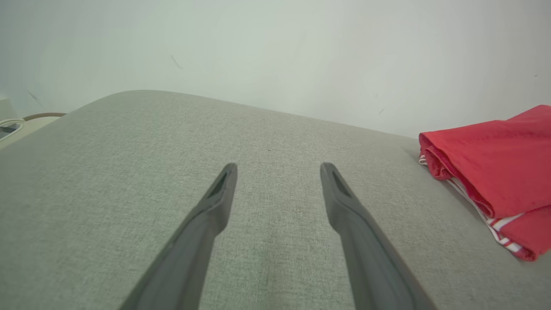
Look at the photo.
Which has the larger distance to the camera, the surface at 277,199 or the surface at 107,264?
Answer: The surface at 277,199 is deeper.
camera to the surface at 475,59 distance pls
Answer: Somewhere near 48.1 cm.
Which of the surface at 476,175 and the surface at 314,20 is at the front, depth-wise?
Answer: The surface at 476,175, it seems.
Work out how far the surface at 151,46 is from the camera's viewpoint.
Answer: Looks like 48.8 cm.
